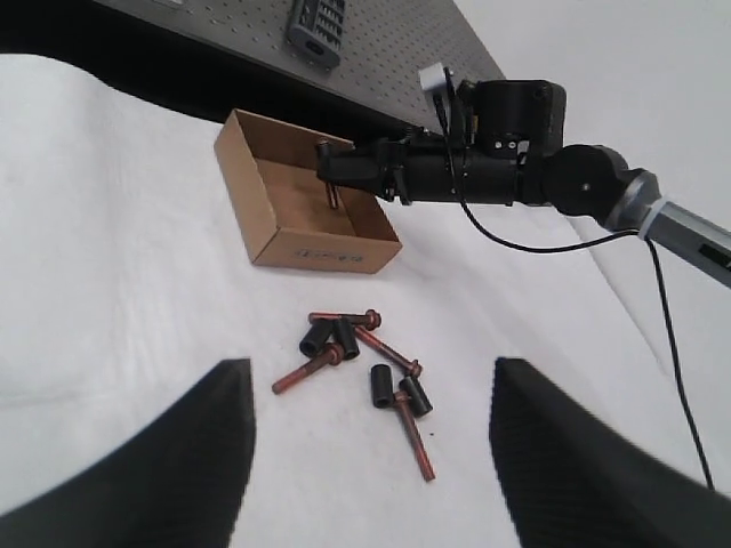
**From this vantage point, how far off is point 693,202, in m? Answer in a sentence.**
Point 693,202 is at a depth of 0.885 m.

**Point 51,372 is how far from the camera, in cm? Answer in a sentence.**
The distance from the camera to point 51,372 is 35.5 cm.

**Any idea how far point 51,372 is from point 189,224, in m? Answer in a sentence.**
Measured point to point, point 51,372 and point 189,224 are 0.178 m apart.

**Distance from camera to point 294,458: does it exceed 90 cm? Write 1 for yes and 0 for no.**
0

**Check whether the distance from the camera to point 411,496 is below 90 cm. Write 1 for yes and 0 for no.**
1

